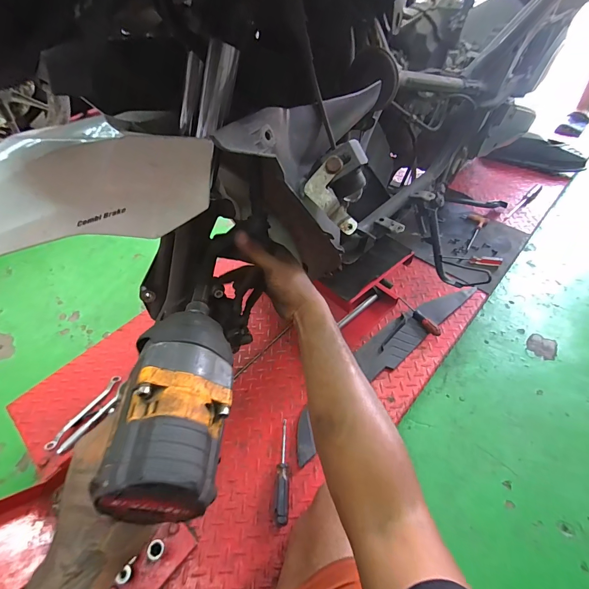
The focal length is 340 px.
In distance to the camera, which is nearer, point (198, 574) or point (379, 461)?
point (379, 461)

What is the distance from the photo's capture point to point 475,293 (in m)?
0.948

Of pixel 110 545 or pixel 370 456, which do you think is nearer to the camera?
pixel 110 545

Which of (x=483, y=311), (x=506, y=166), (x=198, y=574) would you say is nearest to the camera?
(x=198, y=574)

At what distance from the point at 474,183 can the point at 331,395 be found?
1.290 metres

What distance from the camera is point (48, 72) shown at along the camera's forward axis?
0.190 m

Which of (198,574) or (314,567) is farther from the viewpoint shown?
(198,574)

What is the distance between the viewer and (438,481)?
0.796m

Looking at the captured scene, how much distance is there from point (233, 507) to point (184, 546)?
3.99 inches

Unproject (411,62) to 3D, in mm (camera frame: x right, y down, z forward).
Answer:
(215, -428, 618)

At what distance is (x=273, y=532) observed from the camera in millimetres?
617

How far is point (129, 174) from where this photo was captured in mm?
334

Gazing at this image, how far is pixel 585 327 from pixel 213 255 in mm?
1173

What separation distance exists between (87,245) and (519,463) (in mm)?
1540

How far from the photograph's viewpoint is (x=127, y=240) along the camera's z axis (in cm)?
128.7

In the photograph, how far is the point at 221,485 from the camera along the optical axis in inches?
26.31

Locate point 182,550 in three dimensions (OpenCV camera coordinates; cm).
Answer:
(-20.2, 46.0, 60.4)

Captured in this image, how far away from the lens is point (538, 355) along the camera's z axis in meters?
0.971

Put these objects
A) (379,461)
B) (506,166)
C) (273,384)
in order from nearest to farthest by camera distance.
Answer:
1. (379,461)
2. (273,384)
3. (506,166)

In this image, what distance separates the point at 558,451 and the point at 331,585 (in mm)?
711

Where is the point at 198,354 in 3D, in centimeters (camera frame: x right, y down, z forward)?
(-7.4, 4.7, 26.1)

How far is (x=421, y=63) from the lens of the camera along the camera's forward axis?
63.9 centimetres

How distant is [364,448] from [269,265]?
22.0 cm
